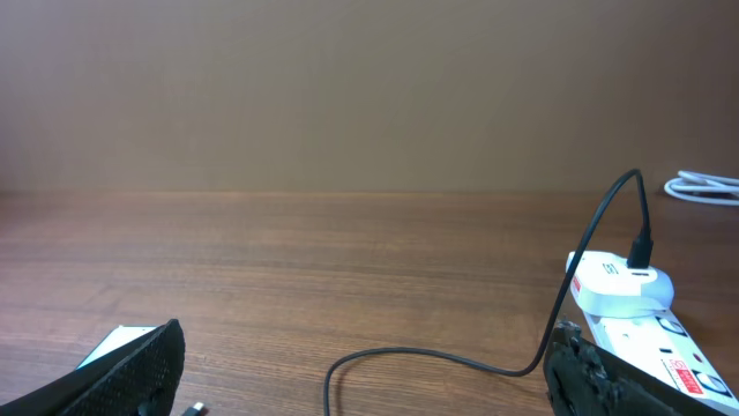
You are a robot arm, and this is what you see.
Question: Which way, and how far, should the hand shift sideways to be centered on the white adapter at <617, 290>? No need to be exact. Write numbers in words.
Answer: twenty centimetres to the right

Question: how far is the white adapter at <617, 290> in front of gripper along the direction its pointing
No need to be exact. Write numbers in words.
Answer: eighteen centimetres

